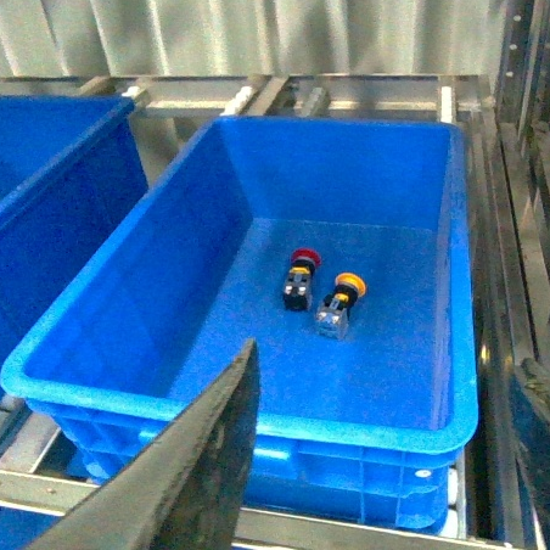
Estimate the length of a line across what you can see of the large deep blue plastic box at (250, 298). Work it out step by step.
Physical size ≈ 32.8 cm
Endpoints: (81, 271), (473, 335)
Size in pixels = √((473 − 81)² + (335 − 271)²) = 397 px
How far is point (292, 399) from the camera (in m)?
0.499
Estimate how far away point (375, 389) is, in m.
0.506
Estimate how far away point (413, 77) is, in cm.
106.0
